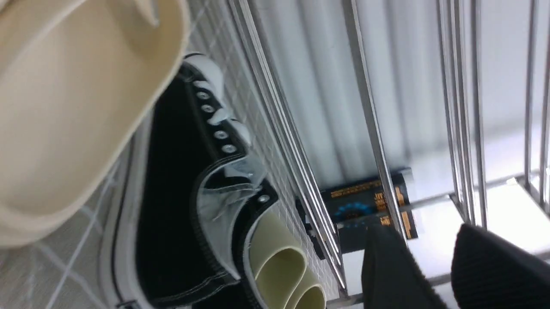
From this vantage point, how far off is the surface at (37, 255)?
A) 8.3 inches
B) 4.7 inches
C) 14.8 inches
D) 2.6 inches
A)

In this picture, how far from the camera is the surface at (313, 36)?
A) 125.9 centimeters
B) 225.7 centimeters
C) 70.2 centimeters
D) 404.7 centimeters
C)

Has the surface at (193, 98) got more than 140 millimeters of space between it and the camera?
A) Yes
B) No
A)

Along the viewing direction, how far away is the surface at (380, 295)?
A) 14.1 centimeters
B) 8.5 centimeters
B)

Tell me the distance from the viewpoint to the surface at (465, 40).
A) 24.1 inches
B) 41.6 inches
A)

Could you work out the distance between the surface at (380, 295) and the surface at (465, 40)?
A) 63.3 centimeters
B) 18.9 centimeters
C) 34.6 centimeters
A)

